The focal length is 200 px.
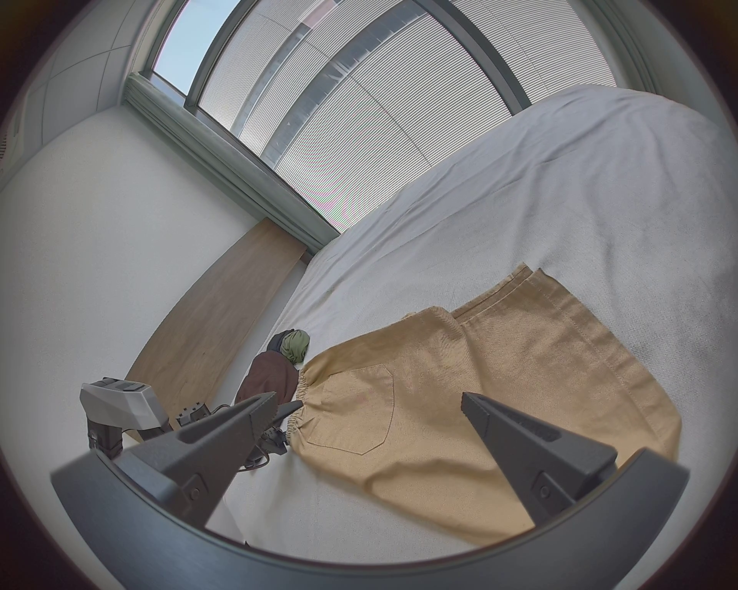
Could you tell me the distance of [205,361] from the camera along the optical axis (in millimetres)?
745

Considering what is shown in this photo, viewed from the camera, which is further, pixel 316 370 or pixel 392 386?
pixel 316 370

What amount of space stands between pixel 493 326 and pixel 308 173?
1379 millimetres

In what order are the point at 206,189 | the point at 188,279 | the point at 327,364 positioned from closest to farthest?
the point at 327,364 → the point at 188,279 → the point at 206,189

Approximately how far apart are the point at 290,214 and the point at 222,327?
2.726 ft

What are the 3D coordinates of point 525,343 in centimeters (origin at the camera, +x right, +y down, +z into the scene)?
(16.0, 5.0, 16.8)

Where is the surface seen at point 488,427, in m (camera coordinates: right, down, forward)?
(0.050, 0.055, 0.065)

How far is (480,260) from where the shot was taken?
0.942 ft

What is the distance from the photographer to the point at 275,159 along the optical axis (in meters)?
1.14

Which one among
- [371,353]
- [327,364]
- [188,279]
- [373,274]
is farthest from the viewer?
[188,279]

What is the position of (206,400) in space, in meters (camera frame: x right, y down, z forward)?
(-0.725, 0.472, 0.672)

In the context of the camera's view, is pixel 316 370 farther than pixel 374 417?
Yes

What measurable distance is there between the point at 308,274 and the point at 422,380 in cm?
111.4

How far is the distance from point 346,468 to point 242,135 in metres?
1.82

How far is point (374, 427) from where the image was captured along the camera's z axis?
0.710 feet

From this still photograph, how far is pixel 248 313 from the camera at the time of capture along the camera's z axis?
1.00m

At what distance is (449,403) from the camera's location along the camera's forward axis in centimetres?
16.7

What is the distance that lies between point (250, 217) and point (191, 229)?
0.43 m

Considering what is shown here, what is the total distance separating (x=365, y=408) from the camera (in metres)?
0.25

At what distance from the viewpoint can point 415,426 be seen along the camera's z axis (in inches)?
7.45

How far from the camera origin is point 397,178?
1.10m

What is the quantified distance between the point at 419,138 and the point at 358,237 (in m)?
0.69
